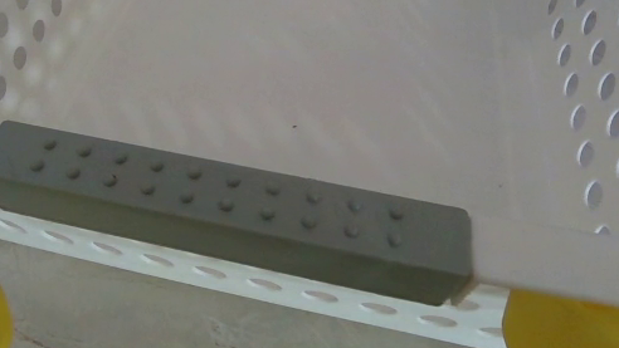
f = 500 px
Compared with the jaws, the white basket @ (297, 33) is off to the right.
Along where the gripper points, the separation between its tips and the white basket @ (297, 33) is 14 centimeters.
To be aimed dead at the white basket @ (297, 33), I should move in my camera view up.
